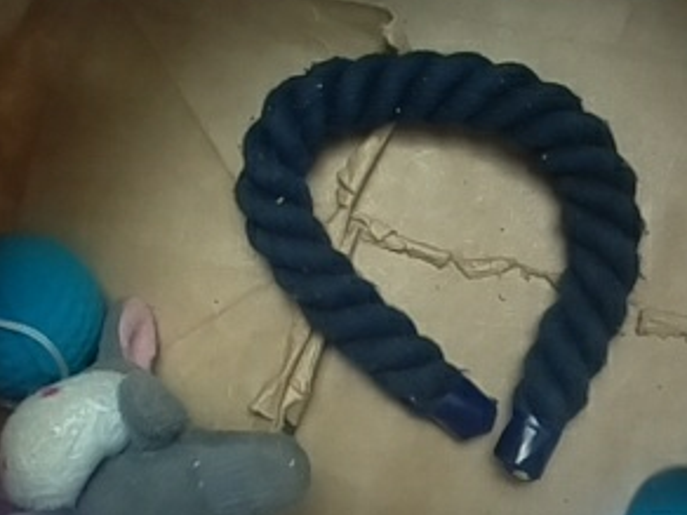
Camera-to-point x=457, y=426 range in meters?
0.191 m

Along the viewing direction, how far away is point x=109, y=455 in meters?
0.149 m

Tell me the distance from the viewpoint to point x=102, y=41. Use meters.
0.209 m

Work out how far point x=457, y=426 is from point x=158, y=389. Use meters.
0.077 m

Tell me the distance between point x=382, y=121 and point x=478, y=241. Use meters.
0.040 m

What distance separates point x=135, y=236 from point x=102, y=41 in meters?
0.055 m

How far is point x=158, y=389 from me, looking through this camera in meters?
0.151 m

